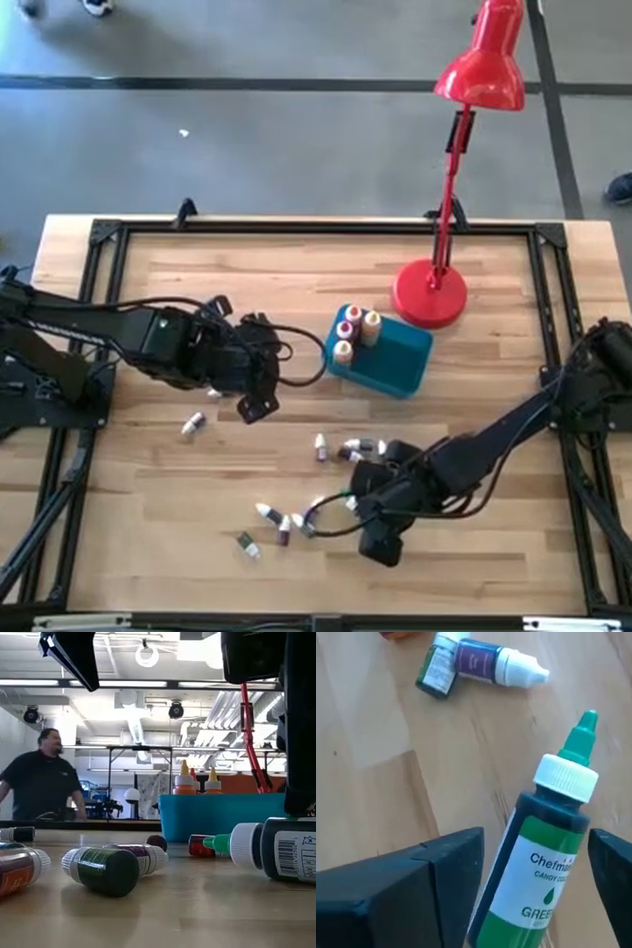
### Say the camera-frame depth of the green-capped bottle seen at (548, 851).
The camera is 114 mm from the green-capped bottle seen at (548, 851).

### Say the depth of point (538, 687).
The camera is 150 mm from point (538, 687).

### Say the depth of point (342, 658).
The camera is 196 mm from point (342, 658).

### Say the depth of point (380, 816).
The camera is 186 mm from point (380, 816).

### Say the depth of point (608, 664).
The camera is 137 mm from point (608, 664).

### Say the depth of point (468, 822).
The camera is 165 mm from point (468, 822).

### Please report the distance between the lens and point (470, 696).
The camera is 164 mm from point (470, 696).

